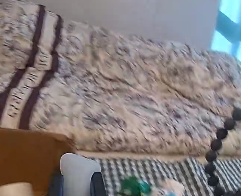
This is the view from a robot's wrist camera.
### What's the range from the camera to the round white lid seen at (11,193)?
12.5 inches

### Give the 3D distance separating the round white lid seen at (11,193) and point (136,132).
14.8 inches

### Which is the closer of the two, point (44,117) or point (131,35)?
point (44,117)

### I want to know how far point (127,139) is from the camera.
23.9 inches

